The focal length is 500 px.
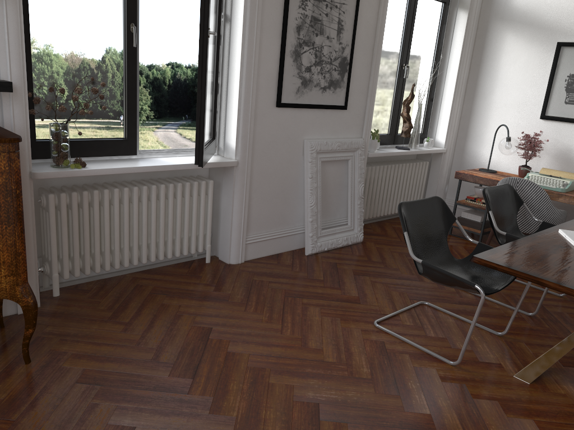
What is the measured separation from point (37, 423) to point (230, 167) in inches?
94.0

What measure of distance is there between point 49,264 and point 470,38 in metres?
5.15

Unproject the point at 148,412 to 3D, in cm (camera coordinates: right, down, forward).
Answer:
(-66, 89, 237)

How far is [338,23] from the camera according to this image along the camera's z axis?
4366 mm

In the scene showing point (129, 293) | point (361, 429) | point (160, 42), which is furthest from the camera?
point (160, 42)

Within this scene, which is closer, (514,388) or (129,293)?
(514,388)

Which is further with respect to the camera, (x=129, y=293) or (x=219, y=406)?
(x=129, y=293)

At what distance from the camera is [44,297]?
3.39 m

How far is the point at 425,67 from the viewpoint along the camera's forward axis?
19.5ft

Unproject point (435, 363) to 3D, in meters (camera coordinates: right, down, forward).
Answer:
(0.90, 0.84, 3.02)

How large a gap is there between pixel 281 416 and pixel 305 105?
9.05ft

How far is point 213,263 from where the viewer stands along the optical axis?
4261mm

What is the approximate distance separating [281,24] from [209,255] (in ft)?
6.48

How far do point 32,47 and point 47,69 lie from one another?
0.47ft

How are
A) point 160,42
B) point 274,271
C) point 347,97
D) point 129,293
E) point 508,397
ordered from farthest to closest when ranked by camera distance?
point 160,42, point 347,97, point 274,271, point 129,293, point 508,397

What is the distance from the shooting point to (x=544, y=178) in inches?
198

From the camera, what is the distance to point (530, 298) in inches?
163

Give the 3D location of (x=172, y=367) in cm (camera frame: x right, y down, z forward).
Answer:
(-63, 78, 274)

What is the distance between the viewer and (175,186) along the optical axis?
3886 millimetres

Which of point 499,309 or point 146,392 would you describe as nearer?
point 146,392

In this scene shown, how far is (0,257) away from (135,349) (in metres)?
0.90

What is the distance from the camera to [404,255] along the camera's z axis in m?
4.93

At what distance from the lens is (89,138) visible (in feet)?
11.3
